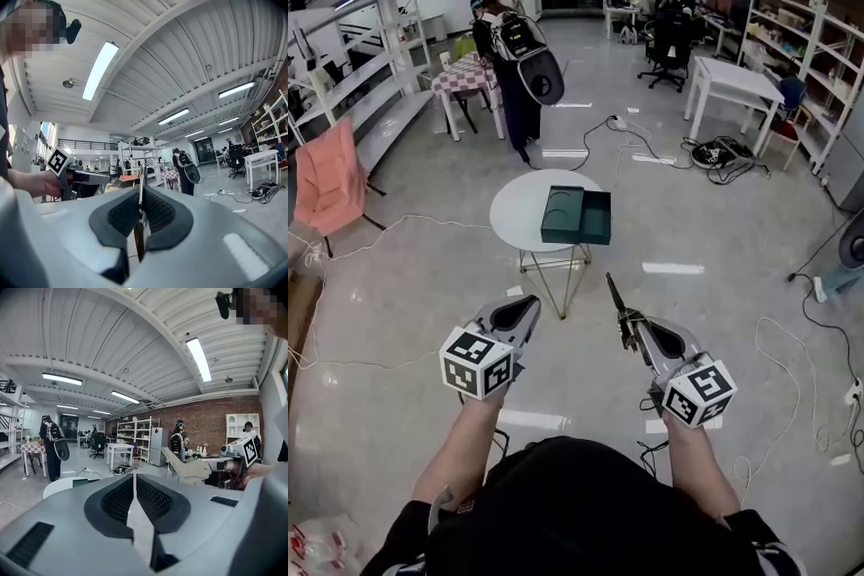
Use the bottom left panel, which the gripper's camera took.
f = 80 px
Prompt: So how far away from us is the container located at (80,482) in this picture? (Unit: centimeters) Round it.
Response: Relative to the camera, the container located at (80,482) sits at a depth of 54 cm.

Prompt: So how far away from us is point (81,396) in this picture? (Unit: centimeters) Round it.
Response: Relative to the camera, point (81,396) sits at a depth of 312 cm.

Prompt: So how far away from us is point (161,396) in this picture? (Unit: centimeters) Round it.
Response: Relative to the camera, point (161,396) sits at a depth of 351 cm.

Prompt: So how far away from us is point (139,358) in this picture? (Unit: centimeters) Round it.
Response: Relative to the camera, point (139,358) sits at a depth of 158 cm.

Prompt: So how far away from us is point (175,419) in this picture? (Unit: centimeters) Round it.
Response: Relative to the camera, point (175,419) sits at a depth of 344 cm.

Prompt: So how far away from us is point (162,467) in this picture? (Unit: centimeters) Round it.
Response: Relative to the camera, point (162,467) sits at a depth of 302 cm.

